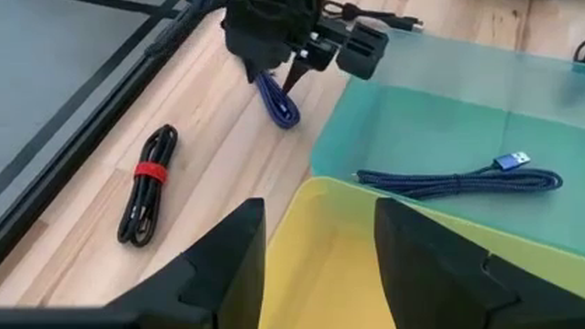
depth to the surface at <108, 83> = 1850 millimeters.
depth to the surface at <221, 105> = 498 millimeters.
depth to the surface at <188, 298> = 62 millimeters.
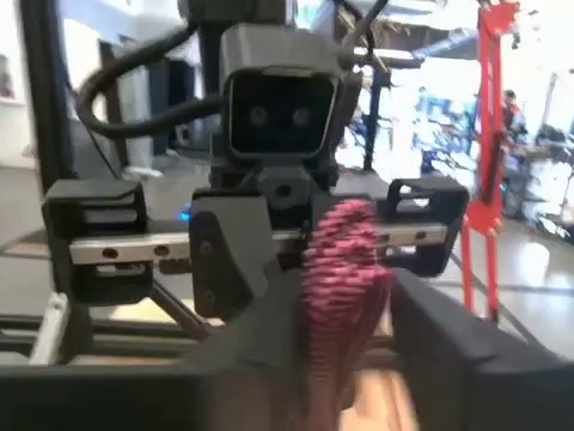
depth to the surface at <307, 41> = 170 millimeters.
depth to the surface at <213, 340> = 66 millimeters.
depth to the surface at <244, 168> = 188 millimeters.
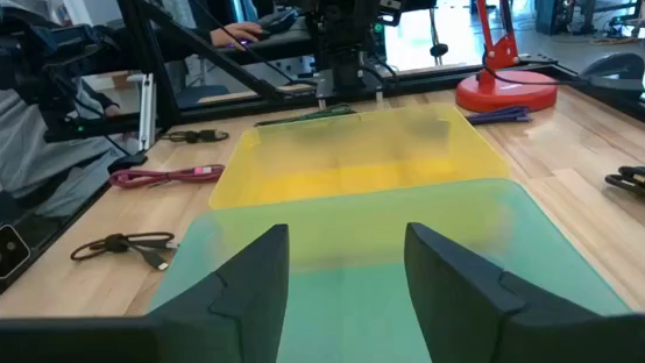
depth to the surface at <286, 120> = 645 millimeters.
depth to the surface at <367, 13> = 501 millimeters.
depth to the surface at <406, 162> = 471 millimeters.
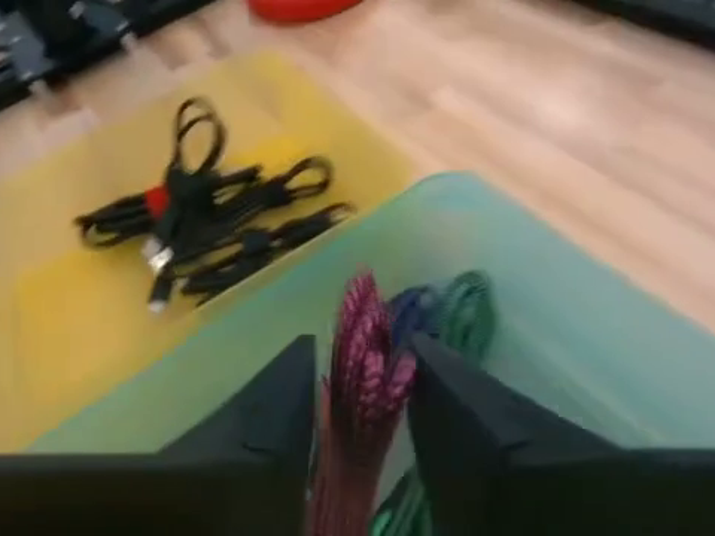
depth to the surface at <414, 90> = 378 millimeters.
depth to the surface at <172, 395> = 206 millimeters.
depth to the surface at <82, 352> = 280 millimeters.
